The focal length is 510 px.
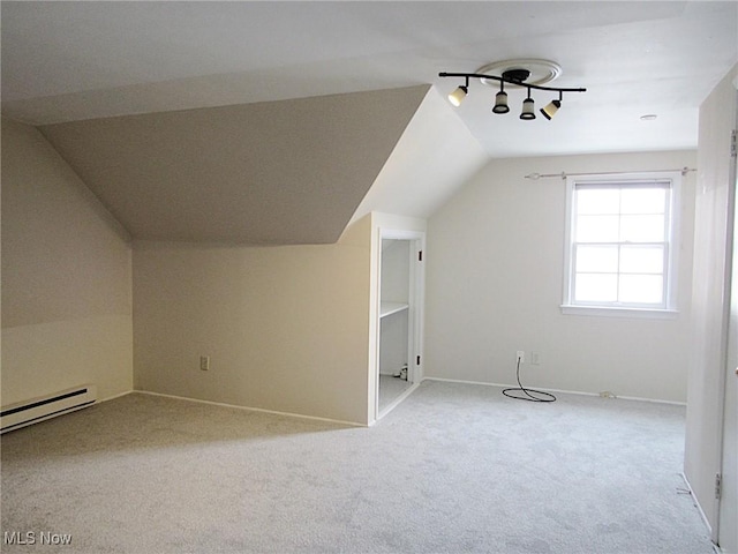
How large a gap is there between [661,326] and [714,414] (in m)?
2.20

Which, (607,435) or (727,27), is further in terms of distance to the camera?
(607,435)

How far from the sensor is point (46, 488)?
9.04 ft

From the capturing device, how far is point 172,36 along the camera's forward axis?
213cm

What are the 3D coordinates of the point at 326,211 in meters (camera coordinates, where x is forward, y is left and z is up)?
(3.58, 0.30, 0.46)

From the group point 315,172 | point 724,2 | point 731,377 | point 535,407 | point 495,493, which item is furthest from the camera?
point 535,407

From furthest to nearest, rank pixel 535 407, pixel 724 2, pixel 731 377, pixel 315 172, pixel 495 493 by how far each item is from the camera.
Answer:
pixel 535 407
pixel 315 172
pixel 495 493
pixel 731 377
pixel 724 2

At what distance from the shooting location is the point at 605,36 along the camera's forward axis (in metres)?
2.06

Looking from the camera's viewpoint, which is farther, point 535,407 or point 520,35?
point 535,407

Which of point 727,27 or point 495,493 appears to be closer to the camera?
point 727,27

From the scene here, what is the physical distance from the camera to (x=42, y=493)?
8.87 ft

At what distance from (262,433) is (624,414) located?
285cm

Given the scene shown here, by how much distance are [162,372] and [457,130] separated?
3243 mm

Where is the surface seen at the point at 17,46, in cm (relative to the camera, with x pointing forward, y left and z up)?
(229, 159, 104)

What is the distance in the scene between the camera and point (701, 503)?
256 centimetres

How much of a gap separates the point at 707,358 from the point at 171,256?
3972mm

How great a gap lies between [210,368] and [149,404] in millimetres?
573

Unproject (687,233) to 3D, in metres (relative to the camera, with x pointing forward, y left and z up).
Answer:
(4.34, -2.73, 0.37)

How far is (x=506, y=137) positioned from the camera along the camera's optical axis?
12.8 feet

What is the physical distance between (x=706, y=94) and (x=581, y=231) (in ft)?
6.55

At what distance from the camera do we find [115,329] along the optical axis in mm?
4484

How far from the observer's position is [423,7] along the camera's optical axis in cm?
183

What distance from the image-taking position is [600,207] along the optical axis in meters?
4.62
